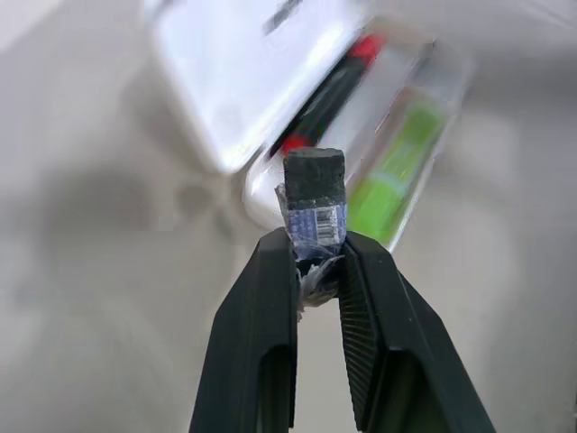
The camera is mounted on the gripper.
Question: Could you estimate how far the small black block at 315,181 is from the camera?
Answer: It's 8.9 cm away.

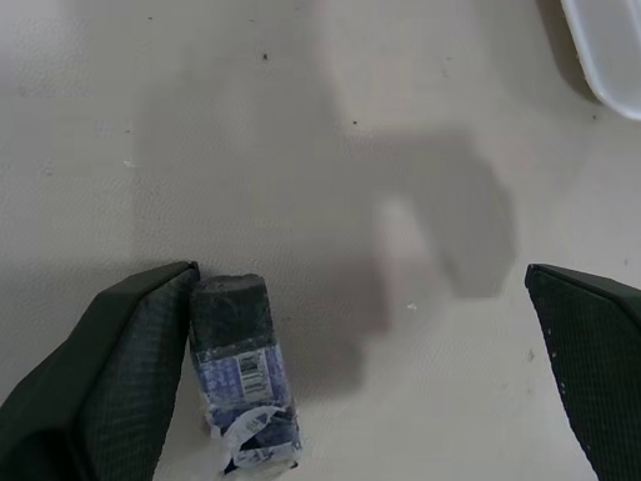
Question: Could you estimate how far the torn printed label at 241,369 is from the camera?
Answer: It's 9.3 cm away.

